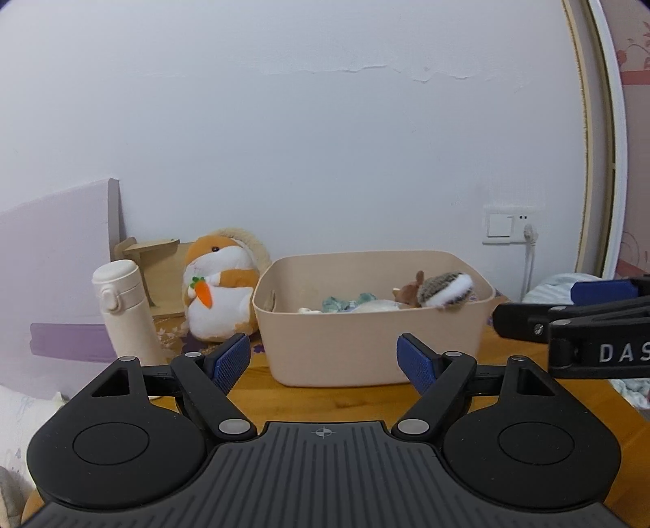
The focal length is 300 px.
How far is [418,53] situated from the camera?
48.7 cm

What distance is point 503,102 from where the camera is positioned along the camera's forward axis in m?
0.529

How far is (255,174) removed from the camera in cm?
54.8

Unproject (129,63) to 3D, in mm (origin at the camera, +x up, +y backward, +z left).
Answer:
(429, -432, 414)

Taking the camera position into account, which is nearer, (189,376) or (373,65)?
(189,376)

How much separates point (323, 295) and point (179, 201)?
13.41 inches

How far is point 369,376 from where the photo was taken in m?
0.347

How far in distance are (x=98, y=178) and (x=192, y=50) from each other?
0.337 metres

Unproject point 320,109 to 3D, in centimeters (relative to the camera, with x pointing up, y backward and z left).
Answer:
(29.4, -51.8, 0.9)

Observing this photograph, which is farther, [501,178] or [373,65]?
[501,178]

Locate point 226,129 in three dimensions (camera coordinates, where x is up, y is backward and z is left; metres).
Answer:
(0.259, -0.513, 0.186)

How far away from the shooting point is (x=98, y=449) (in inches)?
1.65

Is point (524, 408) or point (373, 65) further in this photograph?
point (373, 65)

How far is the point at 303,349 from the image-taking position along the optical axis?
0.333 m

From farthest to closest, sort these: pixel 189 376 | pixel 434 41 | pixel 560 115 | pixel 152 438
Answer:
pixel 560 115
pixel 434 41
pixel 189 376
pixel 152 438

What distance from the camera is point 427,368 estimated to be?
0.107 meters

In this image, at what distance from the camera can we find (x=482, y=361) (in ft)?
1.260

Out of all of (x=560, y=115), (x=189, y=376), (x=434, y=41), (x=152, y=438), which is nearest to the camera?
(x=152, y=438)

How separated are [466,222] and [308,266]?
14.65 inches

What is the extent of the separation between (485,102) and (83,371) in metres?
1.111

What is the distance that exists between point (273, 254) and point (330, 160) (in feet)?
0.705

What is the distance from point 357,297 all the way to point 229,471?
0.483m

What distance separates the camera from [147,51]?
43.1 cm
